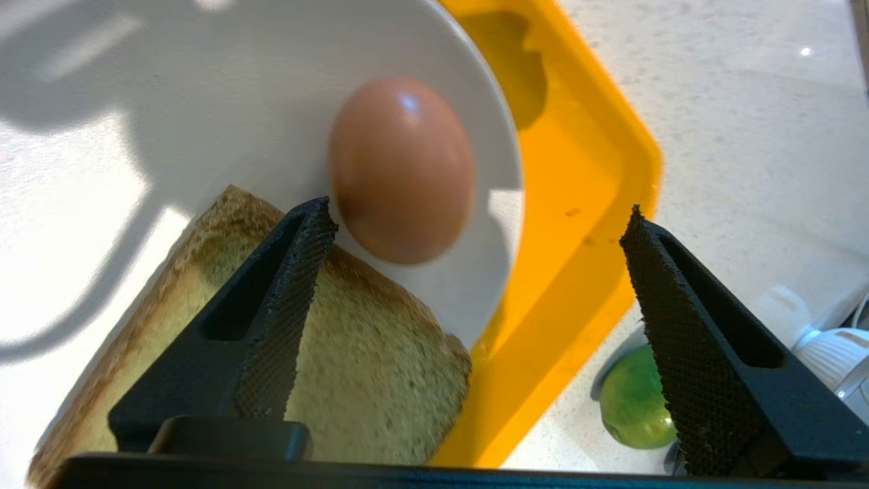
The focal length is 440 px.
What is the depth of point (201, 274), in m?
0.13
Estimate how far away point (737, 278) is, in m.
0.38
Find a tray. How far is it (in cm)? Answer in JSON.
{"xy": [589, 148], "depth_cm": 20.9}
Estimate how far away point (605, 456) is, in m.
0.43
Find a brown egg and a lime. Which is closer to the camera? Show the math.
Brown egg: at (399, 147), depth ≈ 12.9 cm
Lime: at (638, 422), depth ≈ 30.3 cm
Compare the depths: 12.9 < 30.3
Closer to the camera: brown egg
